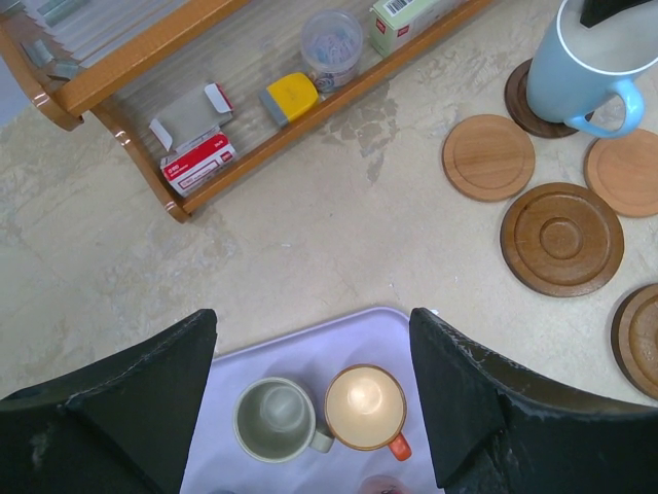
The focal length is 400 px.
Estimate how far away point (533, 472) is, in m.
0.062
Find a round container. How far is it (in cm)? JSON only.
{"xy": [332, 35], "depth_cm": 39.5}
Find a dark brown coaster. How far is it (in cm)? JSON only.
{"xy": [560, 232], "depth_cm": 37.6}
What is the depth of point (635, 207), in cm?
37.6
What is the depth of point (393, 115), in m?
0.414
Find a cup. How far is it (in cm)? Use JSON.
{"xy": [275, 422], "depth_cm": 36.0}
